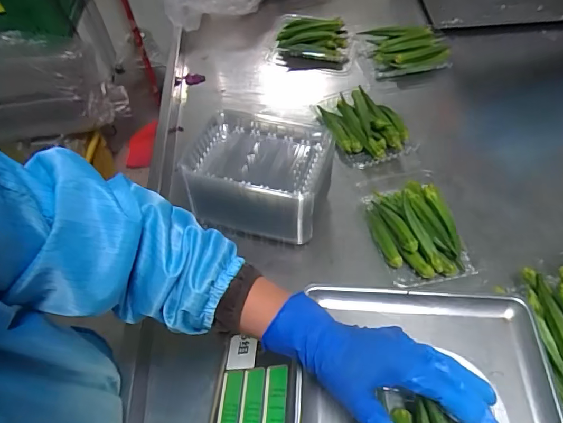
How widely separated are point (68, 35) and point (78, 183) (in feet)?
4.597

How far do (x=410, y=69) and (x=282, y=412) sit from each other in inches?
28.94

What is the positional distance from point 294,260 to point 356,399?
317 millimetres

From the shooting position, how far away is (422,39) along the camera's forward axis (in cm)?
90.9

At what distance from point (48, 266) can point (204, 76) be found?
71.6 centimetres

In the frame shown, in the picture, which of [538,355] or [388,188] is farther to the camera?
[388,188]

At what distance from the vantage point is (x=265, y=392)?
45.7 centimetres

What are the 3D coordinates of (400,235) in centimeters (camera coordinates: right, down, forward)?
(17.4, 3.4, 61.4)

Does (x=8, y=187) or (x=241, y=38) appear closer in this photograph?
(x=8, y=187)

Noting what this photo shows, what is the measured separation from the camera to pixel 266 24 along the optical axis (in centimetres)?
104.5

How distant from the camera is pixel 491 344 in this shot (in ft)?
1.436

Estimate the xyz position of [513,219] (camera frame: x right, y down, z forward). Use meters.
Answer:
(0.377, 0.012, 0.682)

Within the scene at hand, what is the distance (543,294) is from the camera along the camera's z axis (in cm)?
54.2

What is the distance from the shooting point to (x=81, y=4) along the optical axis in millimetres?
1591

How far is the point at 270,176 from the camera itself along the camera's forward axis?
1.949 ft

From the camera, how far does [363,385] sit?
346 mm

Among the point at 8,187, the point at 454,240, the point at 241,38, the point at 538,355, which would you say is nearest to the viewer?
the point at 8,187

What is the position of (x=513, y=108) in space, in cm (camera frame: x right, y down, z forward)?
(59.1, -26.3, 106.6)

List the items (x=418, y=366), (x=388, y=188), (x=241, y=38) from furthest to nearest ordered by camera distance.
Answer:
(x=241, y=38) → (x=388, y=188) → (x=418, y=366)

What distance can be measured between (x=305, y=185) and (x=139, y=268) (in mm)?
284

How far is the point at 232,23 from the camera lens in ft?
3.467

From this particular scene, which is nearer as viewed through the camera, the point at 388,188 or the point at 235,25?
the point at 388,188

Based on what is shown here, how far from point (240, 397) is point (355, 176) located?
41.7cm
